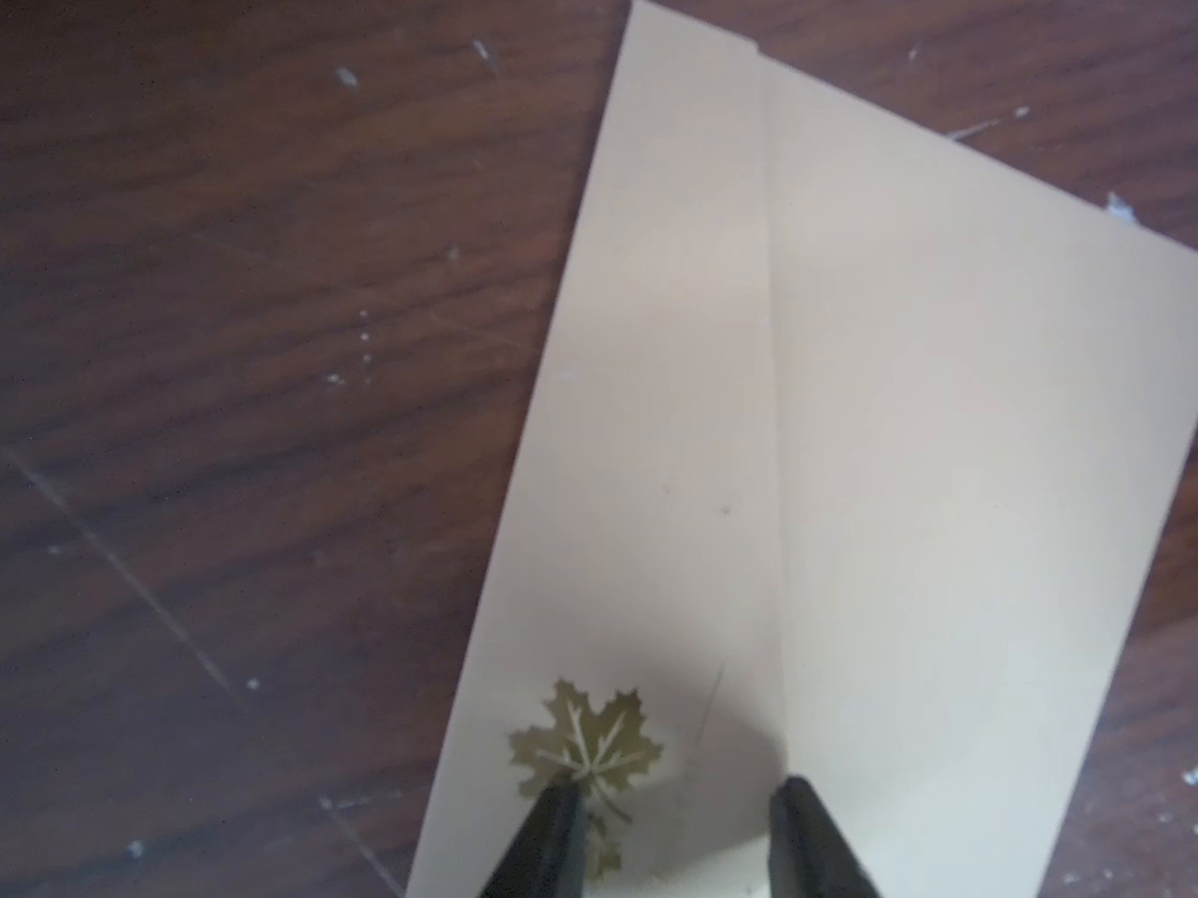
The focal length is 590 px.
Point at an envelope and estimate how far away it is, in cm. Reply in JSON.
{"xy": [877, 427], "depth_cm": 9.4}
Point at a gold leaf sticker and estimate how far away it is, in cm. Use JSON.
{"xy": [588, 746], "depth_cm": 9.1}
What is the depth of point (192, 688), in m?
0.086
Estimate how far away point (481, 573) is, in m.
0.089
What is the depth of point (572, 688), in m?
0.090
